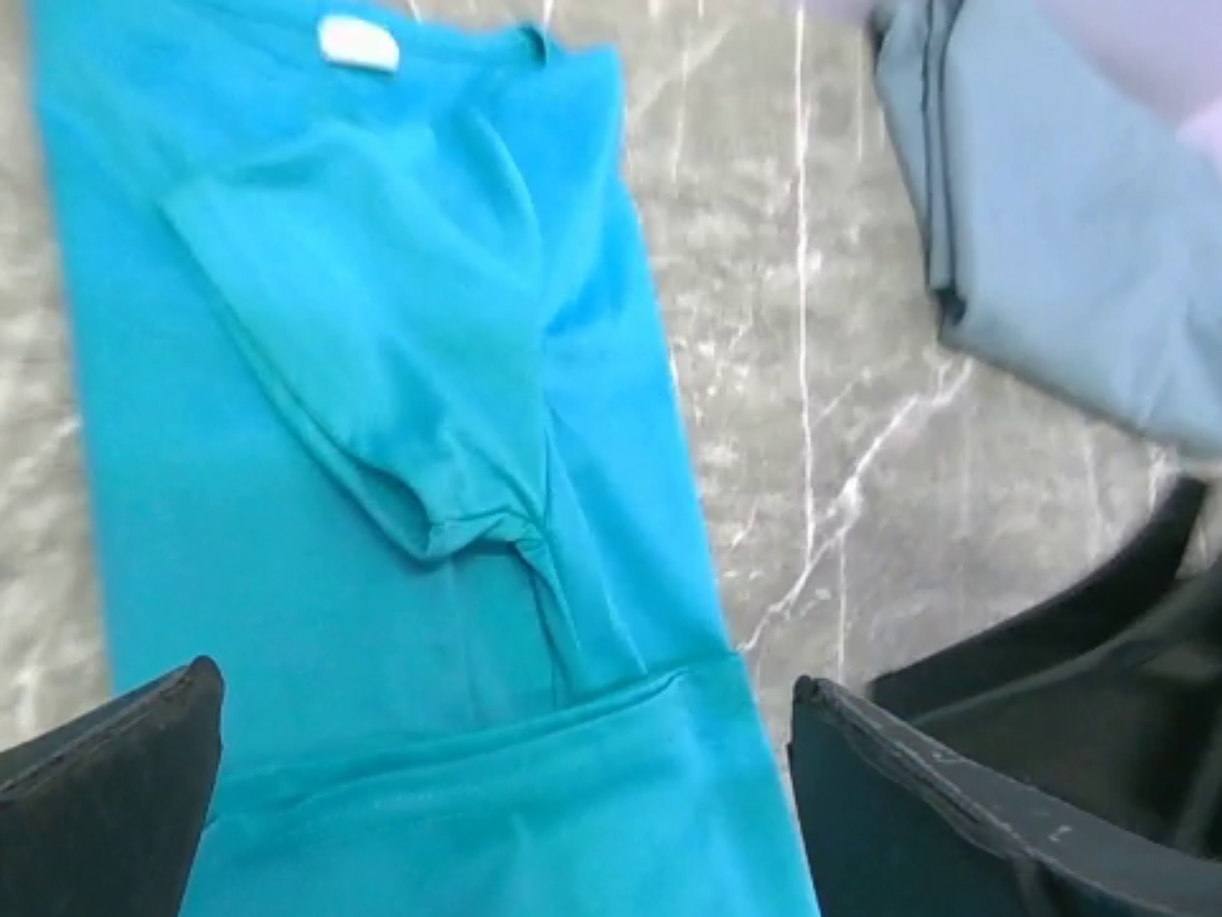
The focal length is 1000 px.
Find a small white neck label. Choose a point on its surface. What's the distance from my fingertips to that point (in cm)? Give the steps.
Where the fingertips would meet: pixel (503, 693), depth ≈ 14.9 cm
Small white neck label: pixel (351, 41), depth ≈ 36.4 cm
Forward = object depth − fingertip depth = 36.4 − 14.9 = 21.5 cm
Right of the fingertips ≈ -6.4 cm
Down from the fingertips ≈ -21.5 cm
Straight-line distance = √(forward² + right² + down²) = √(21.5² + (-6.4)² + (-21.5)²) = 31.1 cm
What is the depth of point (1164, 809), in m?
0.231
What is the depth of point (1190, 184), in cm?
62.5
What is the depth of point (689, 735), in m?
0.352
